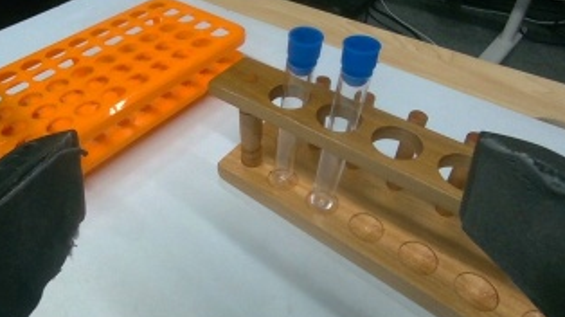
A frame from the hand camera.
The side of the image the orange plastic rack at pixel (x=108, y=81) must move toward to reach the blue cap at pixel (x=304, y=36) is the right.
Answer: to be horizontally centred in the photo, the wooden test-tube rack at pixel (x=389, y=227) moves left.
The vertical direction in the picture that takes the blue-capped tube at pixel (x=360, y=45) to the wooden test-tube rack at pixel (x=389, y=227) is down.
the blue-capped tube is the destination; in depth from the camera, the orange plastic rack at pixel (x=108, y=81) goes closer
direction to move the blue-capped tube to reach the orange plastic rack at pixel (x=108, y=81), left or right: left
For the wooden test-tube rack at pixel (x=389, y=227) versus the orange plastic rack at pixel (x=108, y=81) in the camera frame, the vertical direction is down.
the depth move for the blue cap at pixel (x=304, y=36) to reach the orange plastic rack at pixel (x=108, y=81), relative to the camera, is farther
